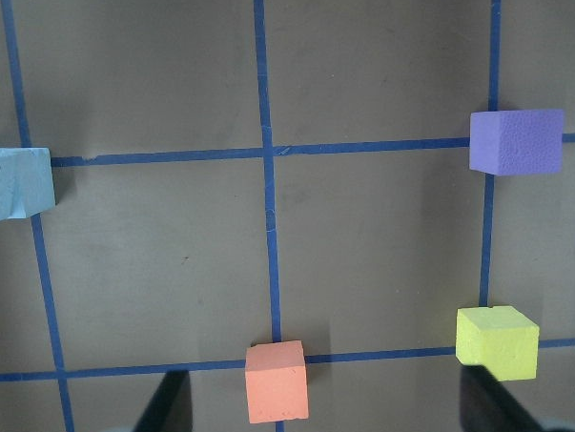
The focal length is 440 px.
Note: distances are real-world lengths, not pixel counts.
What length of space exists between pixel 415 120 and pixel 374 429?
361 millimetres

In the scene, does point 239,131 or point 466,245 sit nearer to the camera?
point 239,131

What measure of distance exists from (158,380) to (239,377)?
92 millimetres

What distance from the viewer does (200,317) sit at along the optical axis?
1.618 feet

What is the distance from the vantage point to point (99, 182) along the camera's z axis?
46.2 centimetres

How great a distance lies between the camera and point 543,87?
1.503ft

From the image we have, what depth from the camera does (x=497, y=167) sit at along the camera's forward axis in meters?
0.410

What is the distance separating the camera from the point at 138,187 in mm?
464

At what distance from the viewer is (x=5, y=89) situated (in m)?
0.442

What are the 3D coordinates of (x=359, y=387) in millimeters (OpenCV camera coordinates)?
(84, 200, 516)

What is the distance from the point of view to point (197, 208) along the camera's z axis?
1.543 feet

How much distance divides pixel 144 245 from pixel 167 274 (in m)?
0.039

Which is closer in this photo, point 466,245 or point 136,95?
point 136,95

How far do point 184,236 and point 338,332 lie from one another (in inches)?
7.97

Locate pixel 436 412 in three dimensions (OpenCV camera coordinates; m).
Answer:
(0.177, 0.234, 0.526)

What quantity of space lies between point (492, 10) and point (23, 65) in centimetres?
47.0

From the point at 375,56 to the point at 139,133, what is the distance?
0.251 metres

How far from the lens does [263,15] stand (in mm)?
436

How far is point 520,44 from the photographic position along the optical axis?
0.449 meters

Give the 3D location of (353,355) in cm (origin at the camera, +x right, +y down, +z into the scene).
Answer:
(7.5, 16.0, 50.8)
